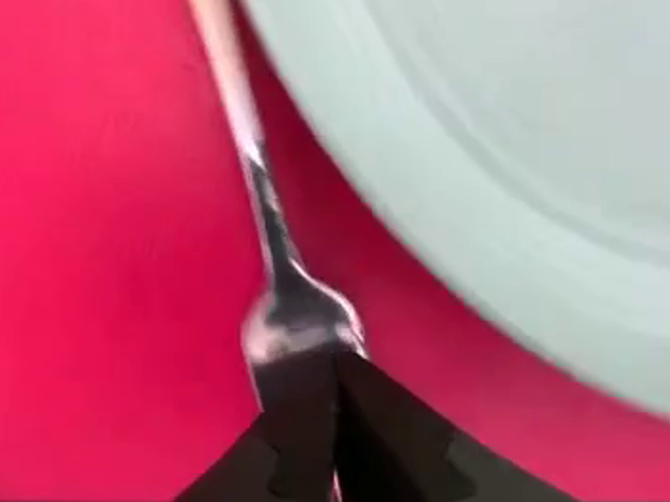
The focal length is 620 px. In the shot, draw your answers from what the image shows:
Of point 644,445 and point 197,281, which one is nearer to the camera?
point 197,281

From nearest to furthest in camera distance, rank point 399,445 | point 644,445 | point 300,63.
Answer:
point 399,445 < point 300,63 < point 644,445

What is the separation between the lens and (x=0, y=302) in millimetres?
118

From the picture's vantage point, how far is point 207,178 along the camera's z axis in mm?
123

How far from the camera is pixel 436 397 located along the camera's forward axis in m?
0.136

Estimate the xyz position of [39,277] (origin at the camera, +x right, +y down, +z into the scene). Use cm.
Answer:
(-6.0, 0.5, 11.9)

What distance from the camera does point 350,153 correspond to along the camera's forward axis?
4.41 inches

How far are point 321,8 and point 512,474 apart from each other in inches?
3.17

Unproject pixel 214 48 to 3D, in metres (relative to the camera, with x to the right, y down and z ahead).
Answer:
(-0.023, -0.037, 0.114)

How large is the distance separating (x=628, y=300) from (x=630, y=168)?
0.027 metres

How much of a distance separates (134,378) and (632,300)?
100 millimetres

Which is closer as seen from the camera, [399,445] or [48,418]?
[399,445]

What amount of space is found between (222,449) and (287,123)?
69 mm

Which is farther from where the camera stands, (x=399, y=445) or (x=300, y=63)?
(x=300, y=63)

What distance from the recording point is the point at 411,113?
115mm

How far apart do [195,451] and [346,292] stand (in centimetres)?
4.7

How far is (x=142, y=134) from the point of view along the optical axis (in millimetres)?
121

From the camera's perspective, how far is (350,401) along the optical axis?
85mm

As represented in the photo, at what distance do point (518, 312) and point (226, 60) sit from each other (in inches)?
2.76

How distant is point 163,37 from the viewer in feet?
0.395

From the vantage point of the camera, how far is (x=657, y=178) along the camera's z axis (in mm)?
133

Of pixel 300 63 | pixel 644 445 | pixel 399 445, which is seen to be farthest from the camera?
pixel 644 445

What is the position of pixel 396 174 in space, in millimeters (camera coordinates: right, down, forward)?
(11, -14, 114)
